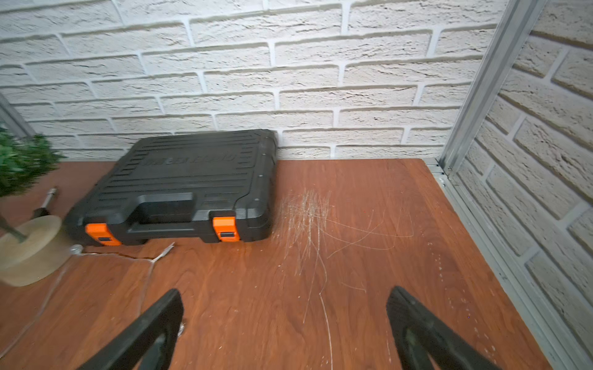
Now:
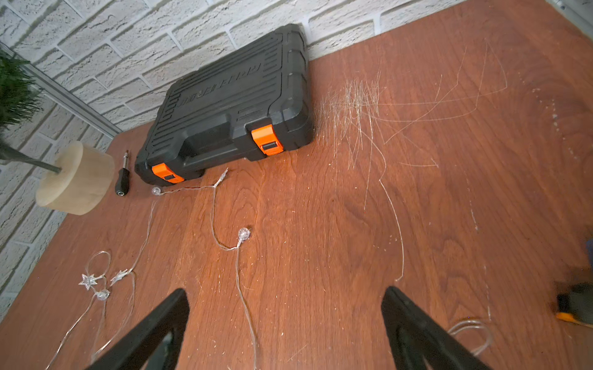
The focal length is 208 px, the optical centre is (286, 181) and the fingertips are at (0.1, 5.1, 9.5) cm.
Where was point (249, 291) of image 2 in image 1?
out of view
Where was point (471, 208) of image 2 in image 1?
[387, 339]
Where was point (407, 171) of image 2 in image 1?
[342, 290]
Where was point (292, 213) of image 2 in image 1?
[234, 313]
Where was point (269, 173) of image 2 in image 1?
[219, 260]
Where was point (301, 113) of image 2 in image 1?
[264, 215]
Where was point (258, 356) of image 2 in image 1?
out of view
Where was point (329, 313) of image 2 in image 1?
out of view
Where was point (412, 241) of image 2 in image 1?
[340, 365]
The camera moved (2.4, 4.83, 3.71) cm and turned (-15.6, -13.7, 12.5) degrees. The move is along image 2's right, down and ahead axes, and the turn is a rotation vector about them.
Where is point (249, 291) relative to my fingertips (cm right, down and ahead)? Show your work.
Match in image 1: out of view, so can't triangulate
Depth by eye: about 27.3 cm
Right of the camera: about -4.8 cm
Down from the camera: about 13.4 cm
Offset = (right, down, depth) - fingertips = (-4.8, 13.4, 27.3) - (0.1, 5.1, 9.5) = (-4.9, 8.3, 17.8) cm
If I closed now, would that point be between the fingertips? no
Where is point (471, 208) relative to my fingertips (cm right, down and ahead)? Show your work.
Match in image 1: (387, 339)
Lens distortion: small, but non-square pixels can throw off triangulation
Depth by eye: about 21.3 cm
Right of the camera: about 19.1 cm
Down from the camera: about 2.6 cm
Offset = (right, down, depth) - fingertips = (19.1, 2.6, 21.3) - (0.1, 5.1, 9.5) = (19.0, -2.5, 11.8) cm
If I closed now, would that point be between the fingertips? no
